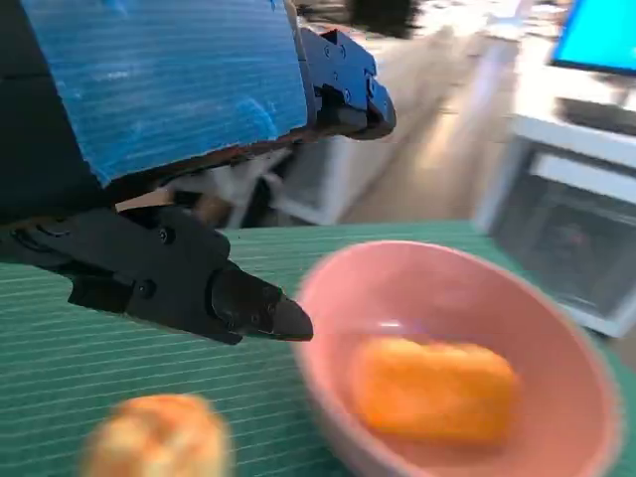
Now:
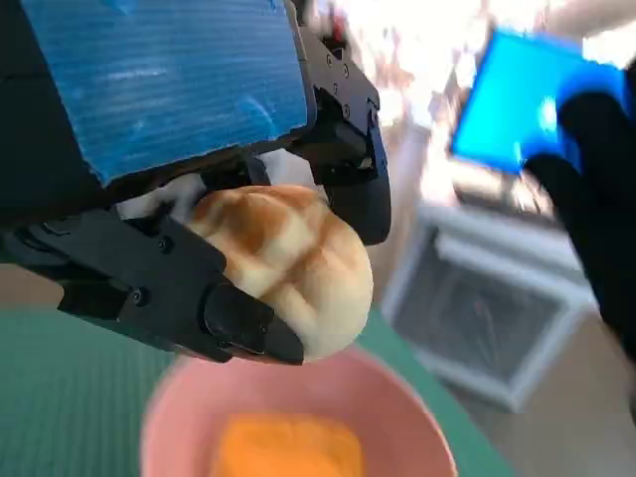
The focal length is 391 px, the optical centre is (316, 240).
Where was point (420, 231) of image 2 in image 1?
[514, 148]
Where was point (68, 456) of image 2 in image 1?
[219, 353]
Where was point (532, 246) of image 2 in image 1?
out of view
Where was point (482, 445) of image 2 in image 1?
[606, 358]
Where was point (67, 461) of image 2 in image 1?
[219, 356]
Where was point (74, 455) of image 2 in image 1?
[223, 352]
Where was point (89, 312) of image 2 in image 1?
on the gripper
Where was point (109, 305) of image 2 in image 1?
on the gripper
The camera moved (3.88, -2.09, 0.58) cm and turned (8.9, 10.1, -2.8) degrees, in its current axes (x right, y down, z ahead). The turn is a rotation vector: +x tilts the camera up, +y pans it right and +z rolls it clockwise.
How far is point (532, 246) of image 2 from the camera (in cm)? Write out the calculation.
Same point in image 1: out of view, so can't triangulate
Estimated depth: about 94.3 cm
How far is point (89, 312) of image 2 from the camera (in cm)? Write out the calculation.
Same point in image 1: it moves with the camera, so can't triangulate
Estimated depth: about 7.7 cm
